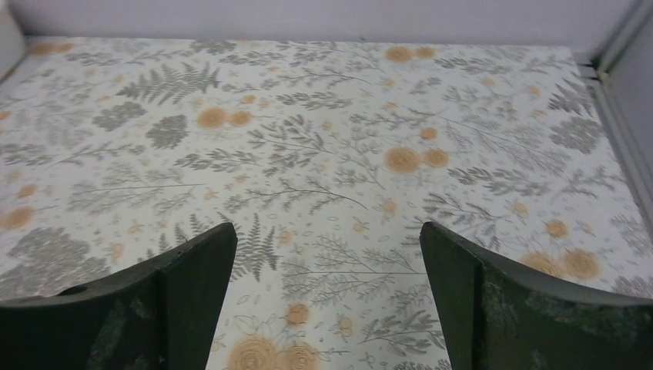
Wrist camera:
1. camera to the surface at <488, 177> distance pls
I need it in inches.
I'd estimate 14.8 inches.
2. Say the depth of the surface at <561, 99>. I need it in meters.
Maybe 0.435 meters.
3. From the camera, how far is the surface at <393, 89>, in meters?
Maybe 0.465 meters.
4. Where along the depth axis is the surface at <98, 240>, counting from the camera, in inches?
Its depth is about 14.3 inches.
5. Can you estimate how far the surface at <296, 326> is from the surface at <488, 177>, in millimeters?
Straight line: 263 millimeters.
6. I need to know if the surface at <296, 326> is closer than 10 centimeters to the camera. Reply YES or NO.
NO
